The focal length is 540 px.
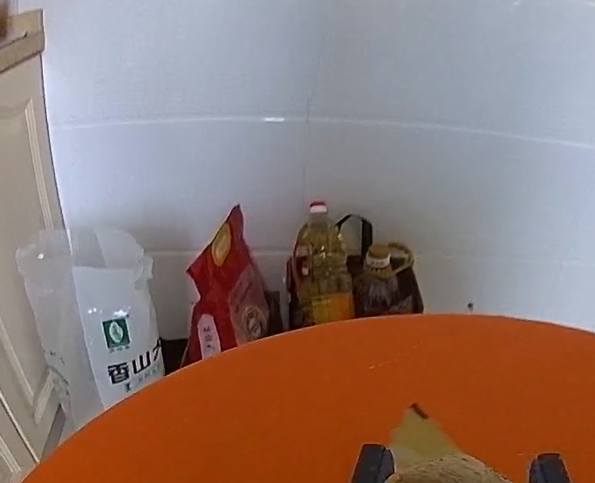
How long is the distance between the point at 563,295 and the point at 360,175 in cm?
40.5

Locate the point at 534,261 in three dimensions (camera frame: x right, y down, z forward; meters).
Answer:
(0.387, 0.030, 0.832)

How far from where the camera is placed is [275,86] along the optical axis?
798mm

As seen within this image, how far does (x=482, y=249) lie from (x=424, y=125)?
0.23 metres

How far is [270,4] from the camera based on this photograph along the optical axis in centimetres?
73.7

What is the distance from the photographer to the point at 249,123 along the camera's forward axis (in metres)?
0.84

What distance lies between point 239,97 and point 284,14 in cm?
14.6

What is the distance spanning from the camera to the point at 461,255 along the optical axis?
2.832 ft

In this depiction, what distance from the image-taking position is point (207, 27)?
0.78 metres

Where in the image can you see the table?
(247, 433)

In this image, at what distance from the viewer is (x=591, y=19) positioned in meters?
0.62

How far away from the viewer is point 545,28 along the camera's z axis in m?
0.65

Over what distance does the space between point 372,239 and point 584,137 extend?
0.37m

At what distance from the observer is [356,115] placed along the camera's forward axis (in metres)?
0.79

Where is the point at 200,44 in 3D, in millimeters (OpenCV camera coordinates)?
(-162, -298, 791)
